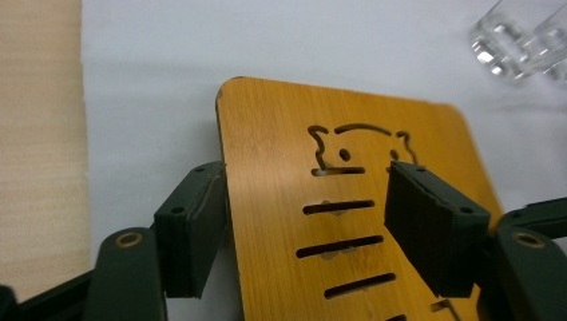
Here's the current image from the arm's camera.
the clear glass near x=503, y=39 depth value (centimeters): 22.7
